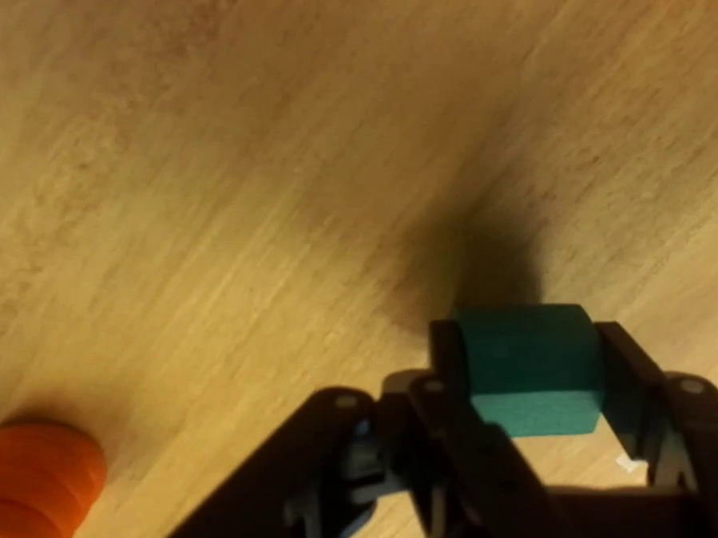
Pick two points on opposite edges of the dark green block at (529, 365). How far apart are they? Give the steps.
Physical span ~ 3.6 cm
Edge pixels: (527, 306), (532, 435)
Apparent span = sqrt((532 - 527)**2 + (435 - 306)**2) = 129 px
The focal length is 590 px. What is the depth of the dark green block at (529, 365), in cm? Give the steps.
Distance from the camera = focal length * physical span / apparent span = 590 * 3.6 / 129 = 16.5 cm
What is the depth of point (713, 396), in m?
0.123
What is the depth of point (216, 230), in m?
0.153
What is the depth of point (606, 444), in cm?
23.8
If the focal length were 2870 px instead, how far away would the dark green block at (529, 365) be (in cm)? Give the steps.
Distance from the camera = focal length * physical span / apparent span = 2870 * 3.6 / 129 = 80.1 cm
